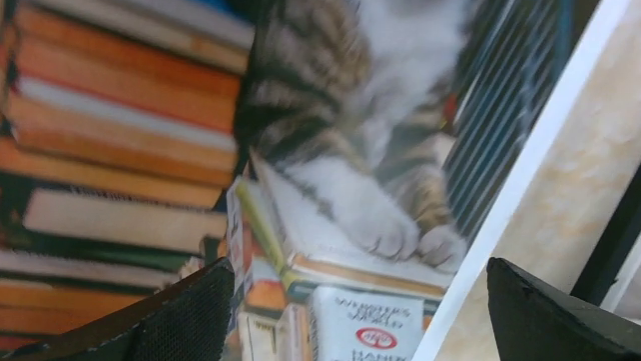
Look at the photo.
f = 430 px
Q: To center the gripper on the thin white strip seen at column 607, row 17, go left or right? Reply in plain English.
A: Looks like right.
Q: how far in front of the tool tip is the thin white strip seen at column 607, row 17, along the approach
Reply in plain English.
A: I'd say 148 mm.
